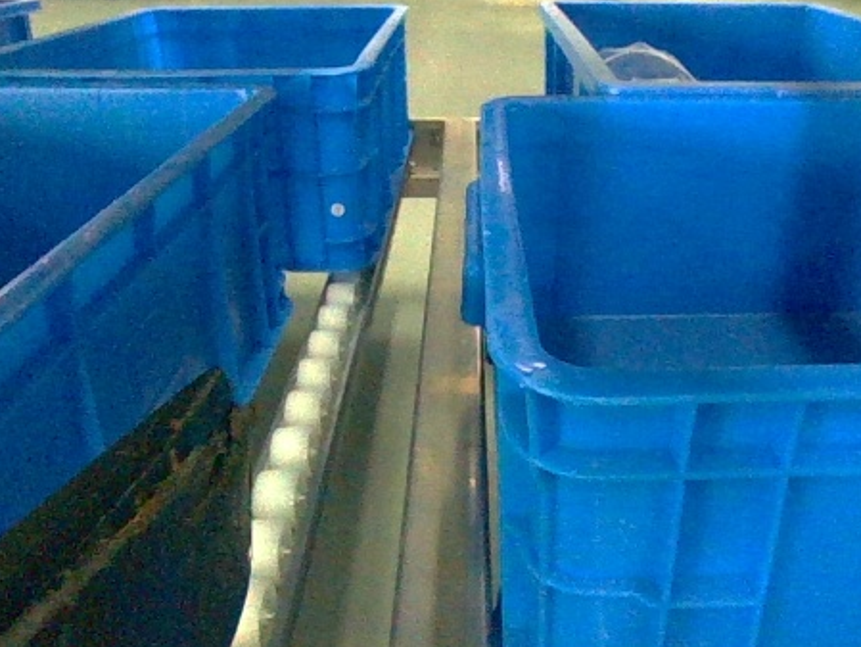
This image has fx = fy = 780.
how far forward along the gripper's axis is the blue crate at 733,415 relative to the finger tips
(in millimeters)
~73 millimeters
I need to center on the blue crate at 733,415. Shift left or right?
Right
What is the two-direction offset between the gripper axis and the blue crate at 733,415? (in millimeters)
Right: 52 millimeters and down: 74 millimeters
